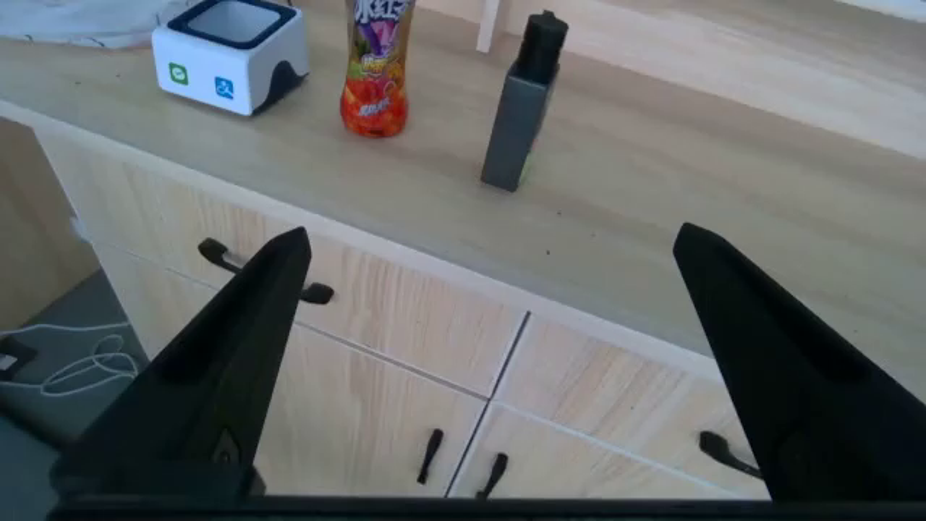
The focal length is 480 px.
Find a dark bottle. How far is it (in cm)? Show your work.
Location: (536, 67)
Opposite edges: (502, 92), (545, 106)
Size in the image = √((545 - 502)² + (106 - 92)²) = 45 px
Physical size ≈ 3.4 cm
Depth = focal length · physical size / size in the image = 480 · 3.4 / 45 = 36.3 cm
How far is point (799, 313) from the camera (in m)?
0.088
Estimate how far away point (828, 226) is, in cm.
48.8
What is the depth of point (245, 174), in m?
0.392
